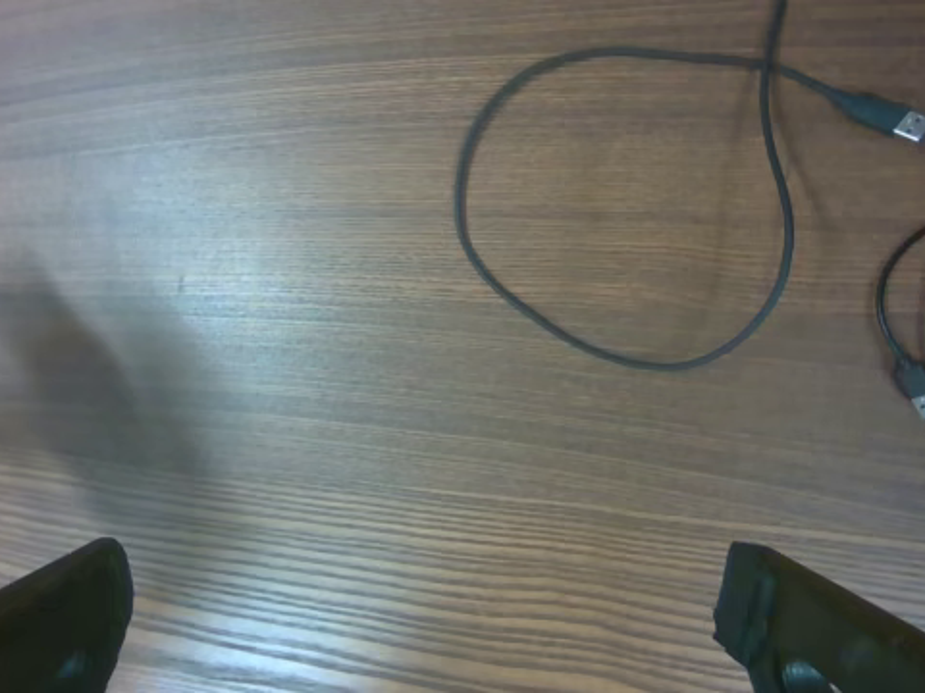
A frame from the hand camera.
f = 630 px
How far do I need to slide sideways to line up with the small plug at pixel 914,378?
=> About 0.252 m to the right, I think.
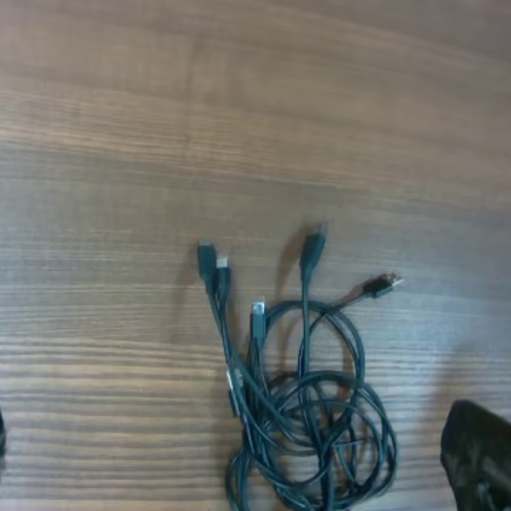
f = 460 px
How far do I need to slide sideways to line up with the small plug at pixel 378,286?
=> About 0.113 m to the right, I think.
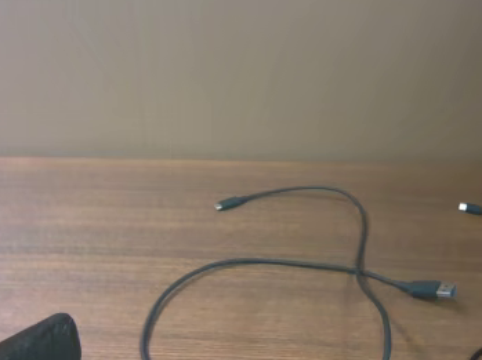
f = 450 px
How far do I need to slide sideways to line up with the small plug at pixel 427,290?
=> About 0.108 m to the right, I think.
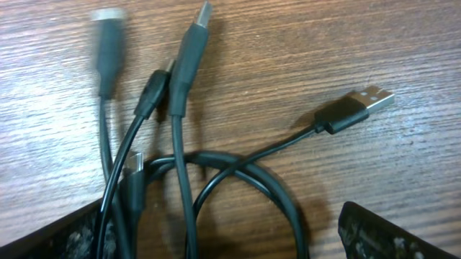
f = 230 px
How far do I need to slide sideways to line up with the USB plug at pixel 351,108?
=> About 0.054 m to the right, I think.
